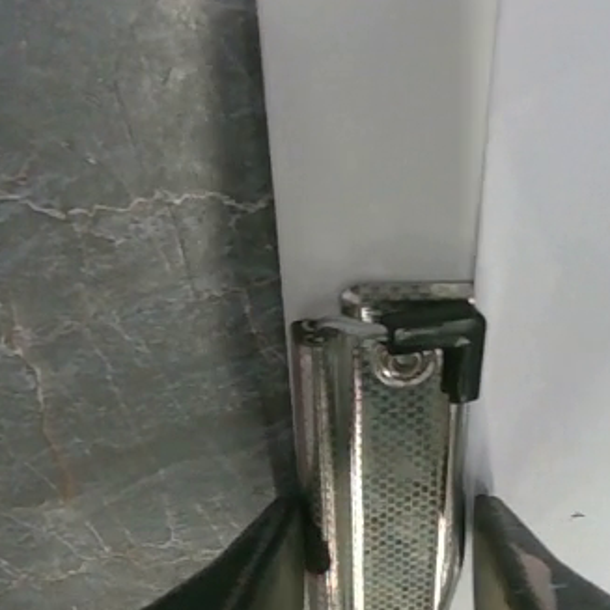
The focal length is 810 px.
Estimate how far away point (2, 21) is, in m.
0.102
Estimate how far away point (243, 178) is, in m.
0.114
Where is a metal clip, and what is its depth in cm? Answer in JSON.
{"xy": [392, 355], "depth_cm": 12.6}
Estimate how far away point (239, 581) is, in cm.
10.1
